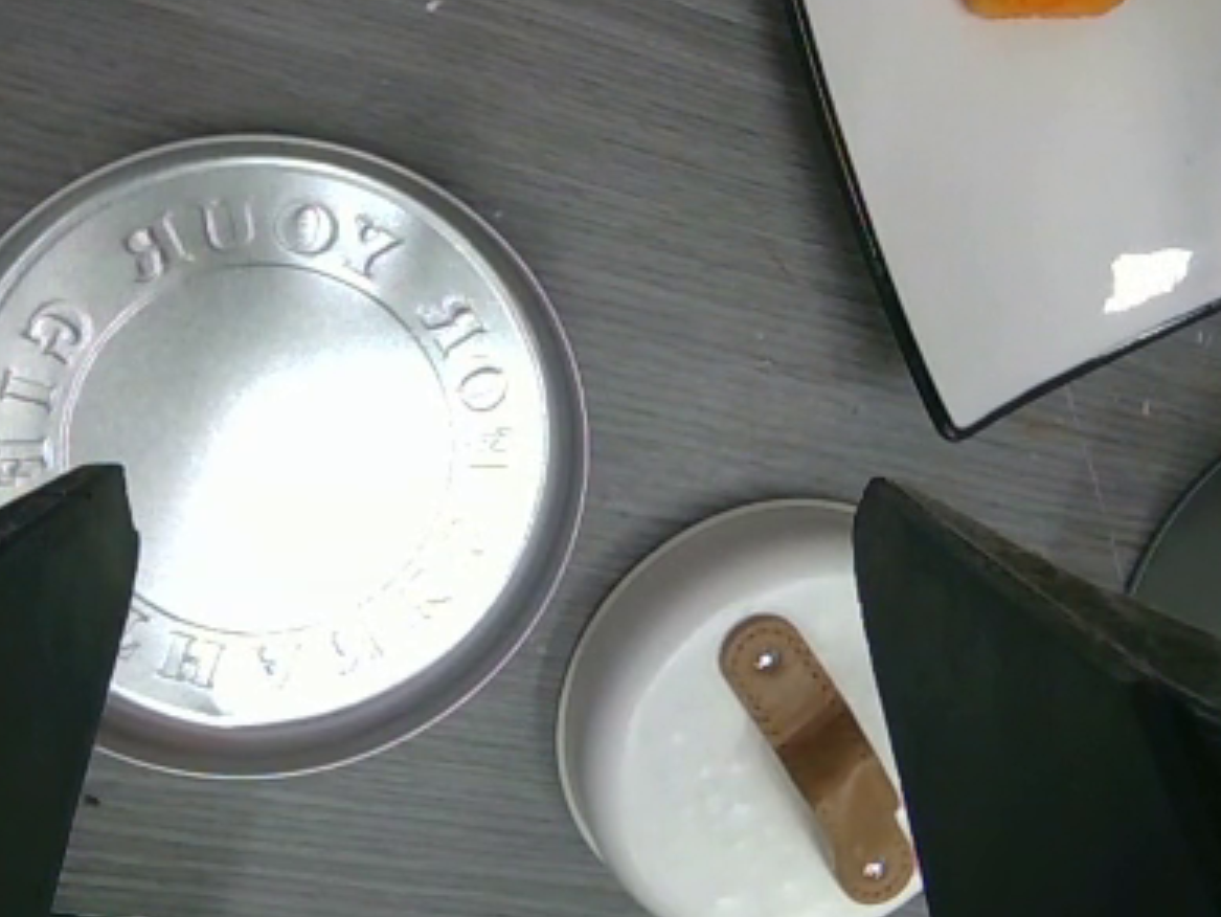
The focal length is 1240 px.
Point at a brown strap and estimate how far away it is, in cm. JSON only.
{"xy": [783, 689], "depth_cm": 27.1}
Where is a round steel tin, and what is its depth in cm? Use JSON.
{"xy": [324, 368], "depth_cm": 26.4}
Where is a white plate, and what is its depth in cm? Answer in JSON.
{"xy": [1068, 186], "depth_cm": 27.7}
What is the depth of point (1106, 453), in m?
0.310
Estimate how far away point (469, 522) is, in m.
0.277
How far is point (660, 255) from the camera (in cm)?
27.5
